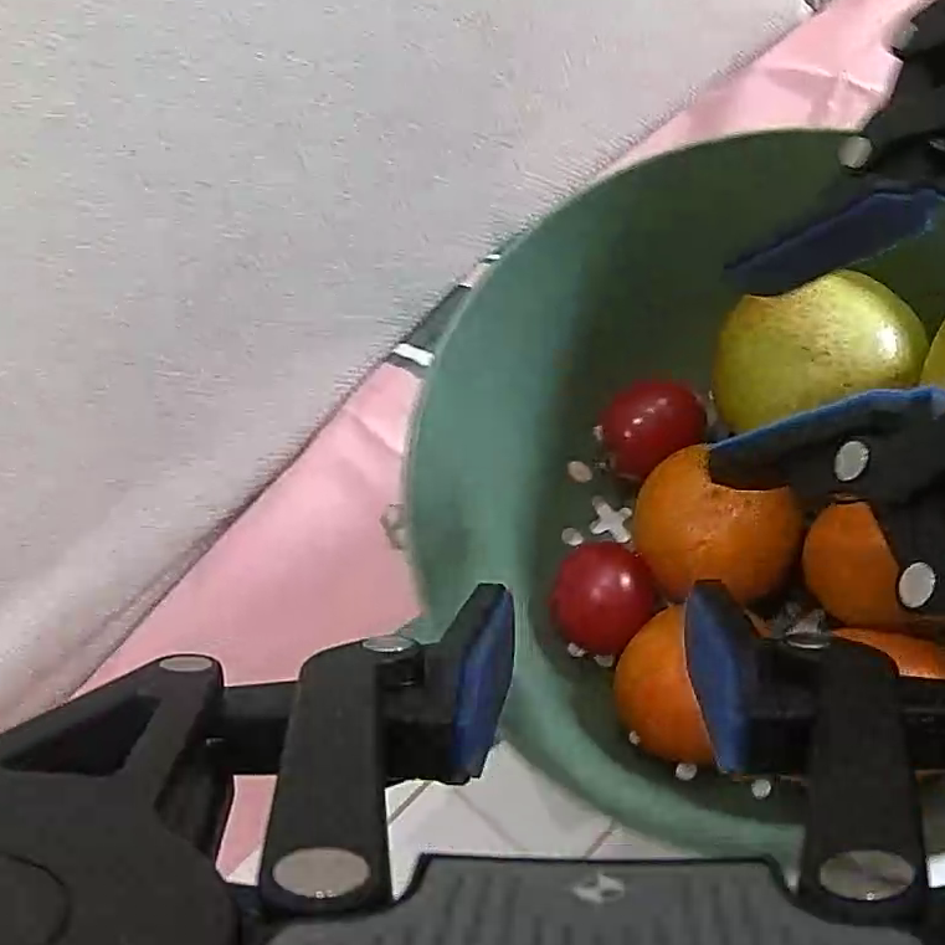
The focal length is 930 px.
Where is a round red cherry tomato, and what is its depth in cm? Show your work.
Location: (595, 610)
Opposite edges: (564, 637), (635, 554)
Size in pixels = sqrt((635 - 564)^2 + (637 - 554)^2) = 109 px
Real size: about 2.6 cm
Distance from the camera = focal length * real size / size in pixels = 930 * 2.6 / 109 = 22.2 cm
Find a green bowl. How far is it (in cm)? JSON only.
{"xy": [616, 291], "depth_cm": 23.8}
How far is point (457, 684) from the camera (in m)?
0.109
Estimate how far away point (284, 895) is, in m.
0.057
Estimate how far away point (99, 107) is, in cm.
27.8
